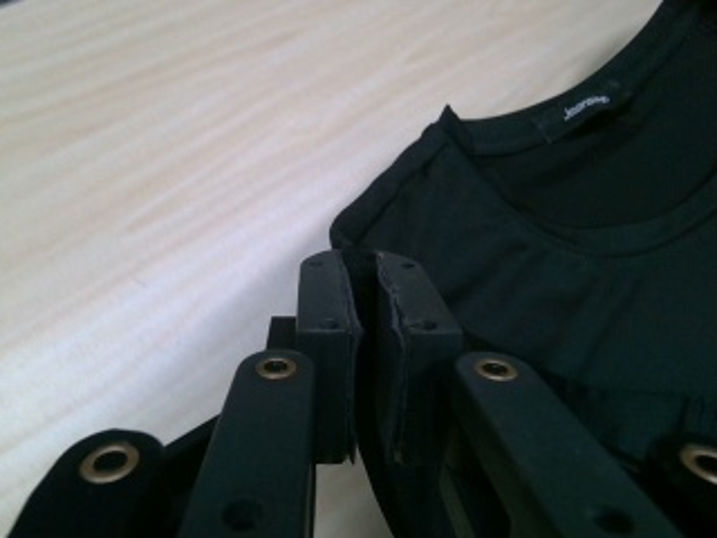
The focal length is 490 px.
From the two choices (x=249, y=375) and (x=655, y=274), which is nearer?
(x=249, y=375)

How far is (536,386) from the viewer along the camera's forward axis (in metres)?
0.071

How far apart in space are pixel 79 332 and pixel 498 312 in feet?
0.566

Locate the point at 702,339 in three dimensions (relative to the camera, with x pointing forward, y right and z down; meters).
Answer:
(0.219, 0.146, 0.030)

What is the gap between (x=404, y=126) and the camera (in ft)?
0.846

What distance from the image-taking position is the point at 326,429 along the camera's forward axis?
0.083 meters

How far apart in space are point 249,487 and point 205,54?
26.9 cm

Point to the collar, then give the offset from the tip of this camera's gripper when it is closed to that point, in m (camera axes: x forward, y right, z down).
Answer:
[628, 169], offset (0.143, 0.136, -0.058)

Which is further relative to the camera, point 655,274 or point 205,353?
point 655,274

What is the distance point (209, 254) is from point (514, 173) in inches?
5.94

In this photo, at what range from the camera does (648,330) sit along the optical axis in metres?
0.218

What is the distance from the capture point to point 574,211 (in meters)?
0.241

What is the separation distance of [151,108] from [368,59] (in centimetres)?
12.4

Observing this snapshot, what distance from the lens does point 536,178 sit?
0.806 feet

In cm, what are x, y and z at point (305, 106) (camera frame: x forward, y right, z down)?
(25.6, -2.8, -8.6)

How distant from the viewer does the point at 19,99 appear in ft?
0.770

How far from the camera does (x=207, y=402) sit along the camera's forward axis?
0.181 meters

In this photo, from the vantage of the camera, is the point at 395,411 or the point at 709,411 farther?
the point at 709,411
